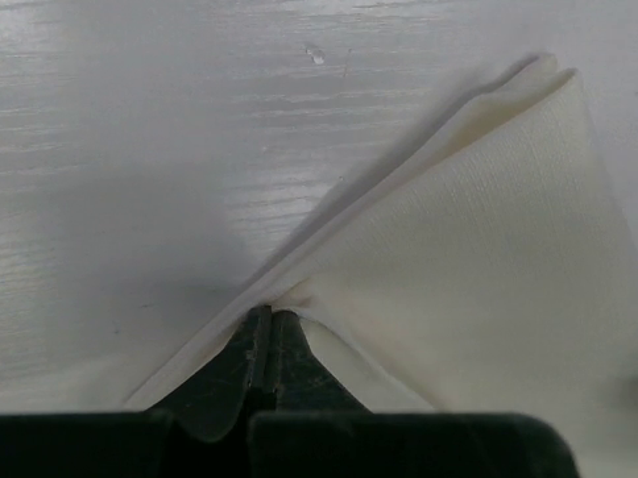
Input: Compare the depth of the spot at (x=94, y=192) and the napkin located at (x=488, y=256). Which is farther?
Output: the napkin located at (x=488, y=256)
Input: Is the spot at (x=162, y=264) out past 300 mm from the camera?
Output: no
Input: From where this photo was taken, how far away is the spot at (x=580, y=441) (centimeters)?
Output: 23.8 cm
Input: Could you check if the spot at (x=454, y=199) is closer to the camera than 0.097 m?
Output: no
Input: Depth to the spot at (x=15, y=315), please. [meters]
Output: 0.131 m
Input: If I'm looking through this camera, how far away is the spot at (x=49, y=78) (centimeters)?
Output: 11.2 cm
